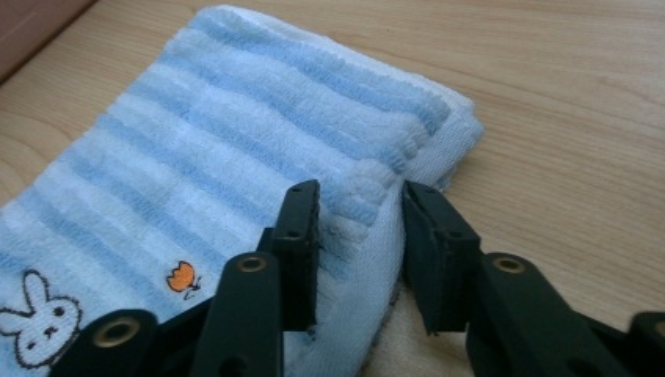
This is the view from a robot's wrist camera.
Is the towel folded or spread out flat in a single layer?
Folded

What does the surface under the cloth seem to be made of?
Wood or wood-look laminate

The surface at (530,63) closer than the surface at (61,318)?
No.

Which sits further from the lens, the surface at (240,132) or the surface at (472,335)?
surface at (240,132)

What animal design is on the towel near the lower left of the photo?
A white rabbit face

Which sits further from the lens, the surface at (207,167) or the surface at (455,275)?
surface at (207,167)

